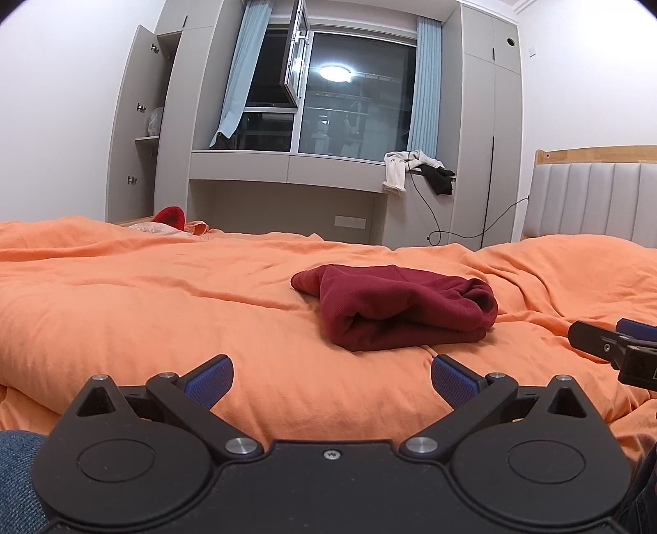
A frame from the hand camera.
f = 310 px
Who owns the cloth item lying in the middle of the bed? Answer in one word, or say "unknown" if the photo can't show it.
Unknown
What's the depth of pixel (302,222) in this frame? No need to be exact. Reply in plain English.
Maybe 248 cm.
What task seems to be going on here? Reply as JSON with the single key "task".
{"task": "handling or folding a garment on a bed"}
distance from camera to the bundled maroon garment seen at (400,310)? No need to be exact. Reply in plain English.
About 31 cm from the camera.
Range to the orange duvet seen at (143,295)? No need to be exact. Reply in plain English.
The orange duvet seen at (143,295) sits about 32 cm away.
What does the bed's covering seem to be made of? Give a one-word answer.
Fabric
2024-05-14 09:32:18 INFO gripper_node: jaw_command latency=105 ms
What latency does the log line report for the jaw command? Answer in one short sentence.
The reported latency is 105 ms.
